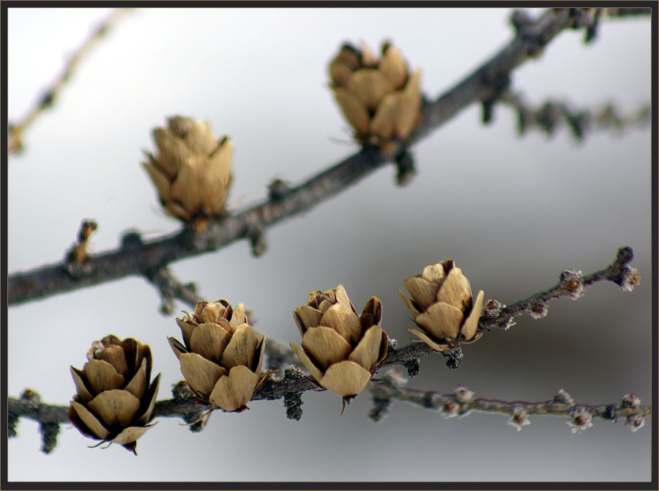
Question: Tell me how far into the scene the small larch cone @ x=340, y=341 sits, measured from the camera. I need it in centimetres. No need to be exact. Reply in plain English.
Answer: Maybe 11 cm.

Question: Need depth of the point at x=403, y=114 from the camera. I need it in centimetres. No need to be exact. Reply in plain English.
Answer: 15 cm.

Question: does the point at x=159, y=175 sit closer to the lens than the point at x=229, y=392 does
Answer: No

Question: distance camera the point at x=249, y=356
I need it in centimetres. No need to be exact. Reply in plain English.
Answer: Depth: 12 cm.

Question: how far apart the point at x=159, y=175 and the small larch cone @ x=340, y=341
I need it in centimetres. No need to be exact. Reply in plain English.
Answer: roughly 5 cm

